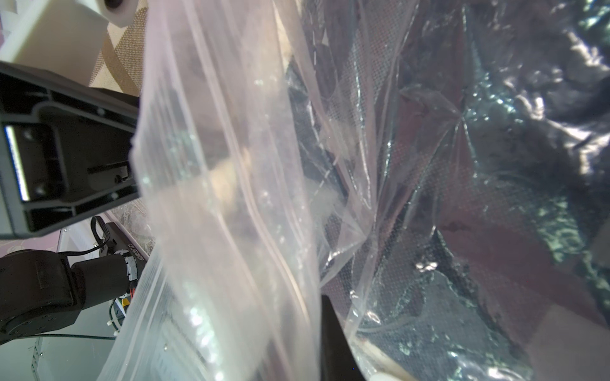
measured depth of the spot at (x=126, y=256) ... 34.2 cm
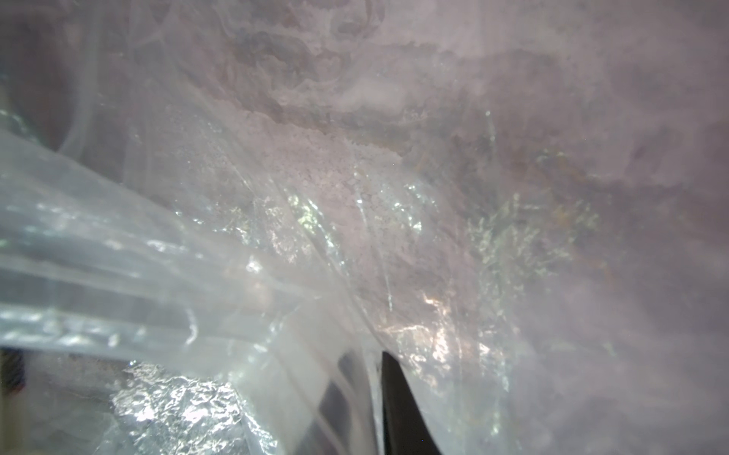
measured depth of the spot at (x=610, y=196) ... 11.1 cm
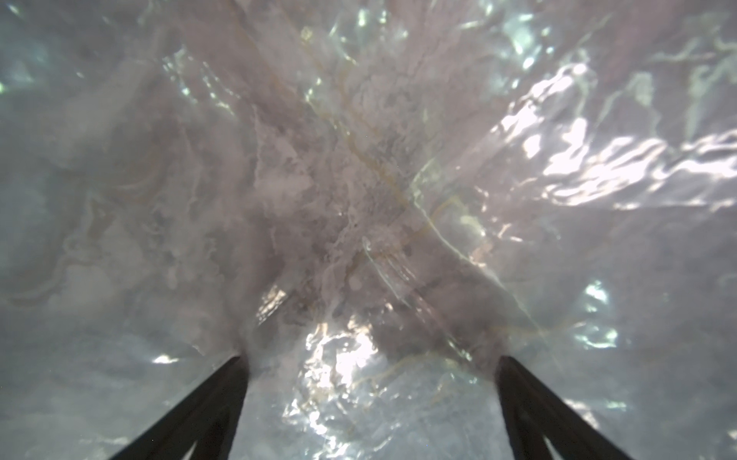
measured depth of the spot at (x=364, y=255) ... 8.7 cm
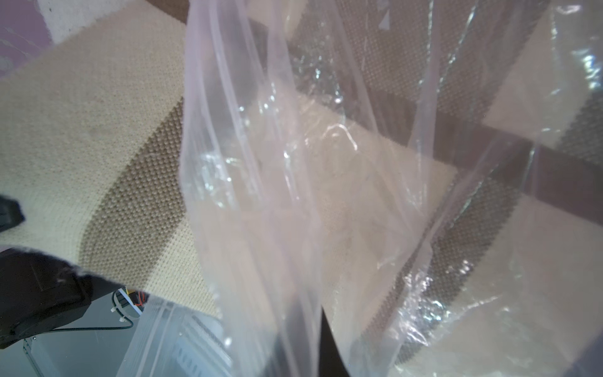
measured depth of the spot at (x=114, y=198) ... 9.6 cm
